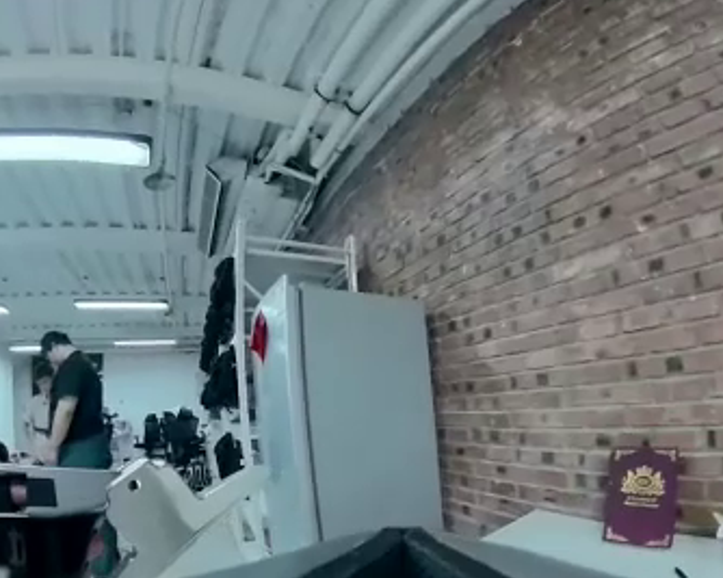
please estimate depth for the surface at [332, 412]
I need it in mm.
929 mm
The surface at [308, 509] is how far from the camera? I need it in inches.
31.1 in
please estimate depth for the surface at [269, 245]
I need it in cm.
162.3 cm
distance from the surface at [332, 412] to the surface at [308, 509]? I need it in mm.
296 mm
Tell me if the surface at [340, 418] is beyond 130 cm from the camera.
no
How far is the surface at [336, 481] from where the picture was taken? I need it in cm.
85.6 cm
